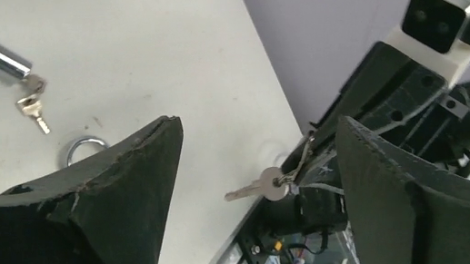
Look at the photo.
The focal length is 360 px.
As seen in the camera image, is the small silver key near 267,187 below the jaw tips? Yes.
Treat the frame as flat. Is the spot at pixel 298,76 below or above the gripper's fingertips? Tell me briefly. The spot at pixel 298,76 appears above the gripper's fingertips in the frame.
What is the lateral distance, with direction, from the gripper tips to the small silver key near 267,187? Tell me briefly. 0.6 centimeters right, roughly.
